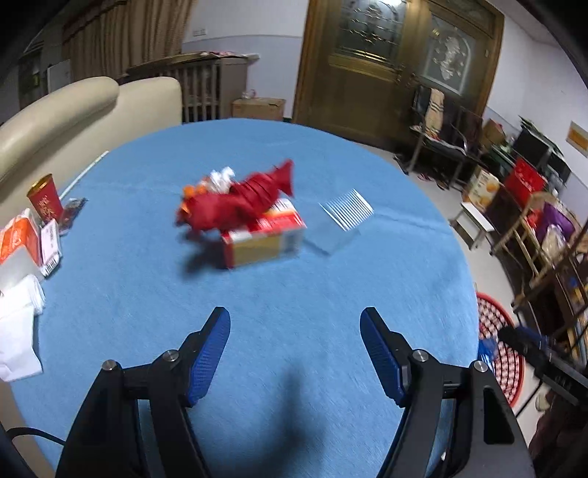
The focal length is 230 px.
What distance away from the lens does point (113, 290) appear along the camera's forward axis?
0.196 metres

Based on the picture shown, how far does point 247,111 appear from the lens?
72.88 inches

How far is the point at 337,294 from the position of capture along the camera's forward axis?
0.233m

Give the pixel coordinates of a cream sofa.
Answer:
(85,107)

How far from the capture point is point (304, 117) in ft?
7.520

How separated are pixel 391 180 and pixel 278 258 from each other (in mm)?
334

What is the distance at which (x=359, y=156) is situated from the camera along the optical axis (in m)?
0.507

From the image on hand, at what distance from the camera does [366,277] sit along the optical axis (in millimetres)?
252

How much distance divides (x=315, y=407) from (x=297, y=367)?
4.0 cm

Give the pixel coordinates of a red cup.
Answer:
(46, 200)

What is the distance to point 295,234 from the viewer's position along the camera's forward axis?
0.232 metres

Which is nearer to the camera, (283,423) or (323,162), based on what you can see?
(283,423)

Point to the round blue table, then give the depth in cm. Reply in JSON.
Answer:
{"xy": [294, 279], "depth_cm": 24.1}

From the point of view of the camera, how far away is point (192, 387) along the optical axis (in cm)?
6.1

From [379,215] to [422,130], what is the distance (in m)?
2.033

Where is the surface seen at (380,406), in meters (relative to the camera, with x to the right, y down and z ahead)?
(0.078, 0.137, 0.155)

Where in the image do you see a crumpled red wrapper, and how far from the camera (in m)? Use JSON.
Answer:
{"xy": [239, 200], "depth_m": 0.191}

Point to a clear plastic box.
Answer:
(339, 224)

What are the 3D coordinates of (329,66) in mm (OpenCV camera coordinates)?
(389, -1984, 1794)

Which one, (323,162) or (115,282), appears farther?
(323,162)

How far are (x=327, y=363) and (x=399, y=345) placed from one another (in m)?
0.120

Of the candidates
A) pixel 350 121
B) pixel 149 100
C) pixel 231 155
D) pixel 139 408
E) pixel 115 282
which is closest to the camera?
pixel 139 408
